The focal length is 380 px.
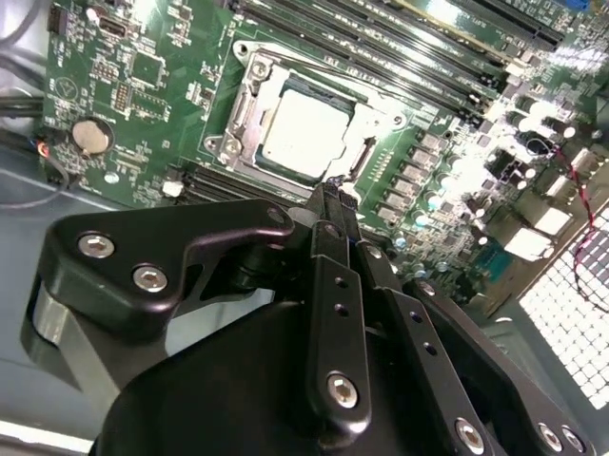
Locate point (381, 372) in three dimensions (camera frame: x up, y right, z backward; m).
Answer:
(-0.033, 0.017, -0.083)

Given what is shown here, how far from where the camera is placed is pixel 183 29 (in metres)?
0.194

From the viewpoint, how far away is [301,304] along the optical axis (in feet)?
0.307

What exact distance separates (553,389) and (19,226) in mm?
292

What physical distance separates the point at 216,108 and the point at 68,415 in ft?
0.527

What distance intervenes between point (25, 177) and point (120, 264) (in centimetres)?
21.3

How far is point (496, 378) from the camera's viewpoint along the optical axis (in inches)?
3.67

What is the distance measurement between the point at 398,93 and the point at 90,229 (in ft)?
0.589

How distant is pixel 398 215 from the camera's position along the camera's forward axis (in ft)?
0.812

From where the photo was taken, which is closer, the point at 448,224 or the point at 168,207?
the point at 168,207

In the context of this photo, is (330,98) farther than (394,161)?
No

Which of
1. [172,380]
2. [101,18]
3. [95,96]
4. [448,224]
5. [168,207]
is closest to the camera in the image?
[172,380]

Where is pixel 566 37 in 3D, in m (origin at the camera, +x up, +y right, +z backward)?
(0.098, 0.137, -0.194)

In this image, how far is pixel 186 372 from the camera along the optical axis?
6.4 cm

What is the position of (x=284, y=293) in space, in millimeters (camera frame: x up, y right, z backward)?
(-20, -5, -113)

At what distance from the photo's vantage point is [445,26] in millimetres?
190

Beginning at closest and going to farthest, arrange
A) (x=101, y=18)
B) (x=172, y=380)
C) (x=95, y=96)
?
(x=172, y=380) → (x=101, y=18) → (x=95, y=96)

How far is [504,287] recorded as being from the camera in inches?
9.78

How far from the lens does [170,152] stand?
8.94 inches

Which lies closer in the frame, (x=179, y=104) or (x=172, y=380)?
(x=172, y=380)

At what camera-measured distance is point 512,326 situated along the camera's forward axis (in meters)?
0.230

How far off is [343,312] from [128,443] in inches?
1.96

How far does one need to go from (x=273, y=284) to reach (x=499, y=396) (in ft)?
0.216
